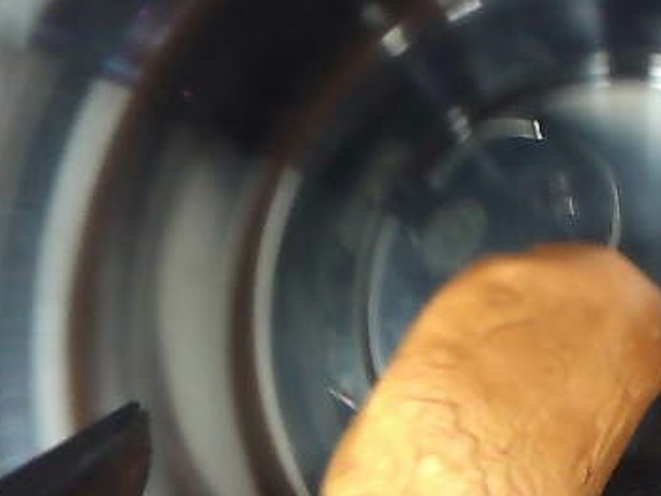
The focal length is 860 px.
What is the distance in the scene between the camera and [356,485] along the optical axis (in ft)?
0.57

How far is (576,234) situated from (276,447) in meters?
0.10

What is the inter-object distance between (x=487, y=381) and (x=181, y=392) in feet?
0.27

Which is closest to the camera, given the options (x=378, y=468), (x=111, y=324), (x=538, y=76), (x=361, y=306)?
(x=378, y=468)

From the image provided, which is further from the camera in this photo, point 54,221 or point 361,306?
point 361,306

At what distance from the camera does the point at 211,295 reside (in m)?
0.23

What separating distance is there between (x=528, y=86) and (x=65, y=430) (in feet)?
0.46

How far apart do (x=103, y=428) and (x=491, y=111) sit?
147 mm

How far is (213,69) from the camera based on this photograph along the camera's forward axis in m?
0.20

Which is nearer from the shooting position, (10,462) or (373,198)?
(10,462)

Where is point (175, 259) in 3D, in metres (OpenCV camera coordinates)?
(-0.038, 0.003, 0.215)

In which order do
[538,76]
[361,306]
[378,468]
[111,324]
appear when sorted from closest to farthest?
[378,468] < [111,324] < [538,76] < [361,306]

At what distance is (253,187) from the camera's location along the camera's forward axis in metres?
0.23

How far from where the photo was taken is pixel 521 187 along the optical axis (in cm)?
23.6

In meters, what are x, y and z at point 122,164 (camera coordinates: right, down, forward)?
(-0.046, -0.019, 0.195)

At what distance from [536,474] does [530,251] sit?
43mm

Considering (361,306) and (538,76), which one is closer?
(538,76)

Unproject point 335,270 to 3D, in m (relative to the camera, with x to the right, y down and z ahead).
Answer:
(0.001, 0.006, 0.244)

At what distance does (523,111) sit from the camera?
0.23m

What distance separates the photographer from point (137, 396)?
198 millimetres

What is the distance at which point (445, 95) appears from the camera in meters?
0.23

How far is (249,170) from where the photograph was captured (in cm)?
22.9

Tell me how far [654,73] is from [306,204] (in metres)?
0.10
